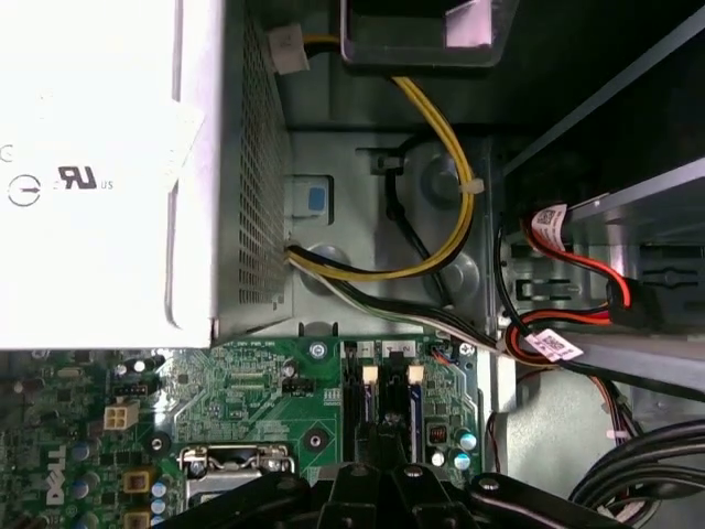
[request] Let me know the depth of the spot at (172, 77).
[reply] 7.6 cm
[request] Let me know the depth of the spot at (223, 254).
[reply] 7.8 cm
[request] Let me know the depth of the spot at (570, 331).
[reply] 16.5 cm
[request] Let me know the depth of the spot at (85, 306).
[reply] 7.3 cm
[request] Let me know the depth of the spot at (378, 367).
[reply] 20.8 cm
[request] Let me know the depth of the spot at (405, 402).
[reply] 20.2 cm
